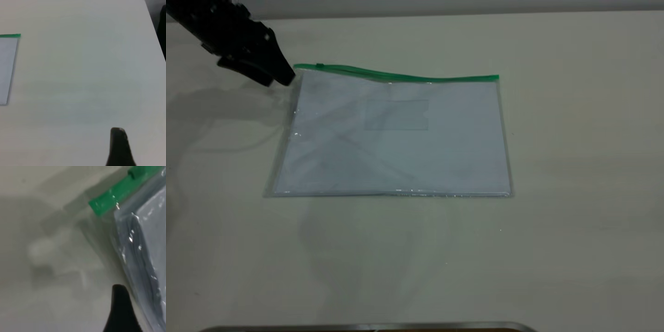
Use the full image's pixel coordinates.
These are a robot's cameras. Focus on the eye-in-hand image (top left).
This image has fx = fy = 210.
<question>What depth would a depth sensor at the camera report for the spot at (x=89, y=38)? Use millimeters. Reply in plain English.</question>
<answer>547 millimetres, roughly.</answer>
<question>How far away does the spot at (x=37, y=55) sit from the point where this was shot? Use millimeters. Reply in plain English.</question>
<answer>512 millimetres from the camera.</answer>
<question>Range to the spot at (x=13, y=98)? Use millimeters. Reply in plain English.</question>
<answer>Around 449 millimetres.</answer>
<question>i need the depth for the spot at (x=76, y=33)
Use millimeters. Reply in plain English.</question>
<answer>The depth is 554 millimetres.</answer>
